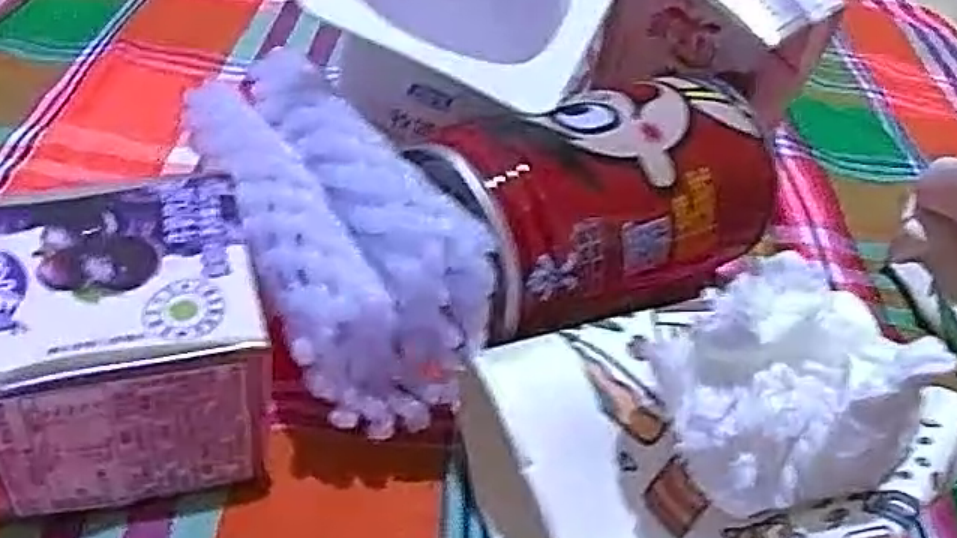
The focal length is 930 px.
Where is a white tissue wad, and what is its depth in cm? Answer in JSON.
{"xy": [786, 393], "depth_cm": 13.9}
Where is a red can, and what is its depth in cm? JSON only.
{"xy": [627, 206], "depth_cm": 18.7}
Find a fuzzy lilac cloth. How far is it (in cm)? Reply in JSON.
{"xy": [344, 239], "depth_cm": 16.4}
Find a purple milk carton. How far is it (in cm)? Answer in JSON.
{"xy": [68, 340], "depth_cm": 13.5}
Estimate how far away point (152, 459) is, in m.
0.15
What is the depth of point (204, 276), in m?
0.15
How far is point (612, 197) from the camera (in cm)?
18.4
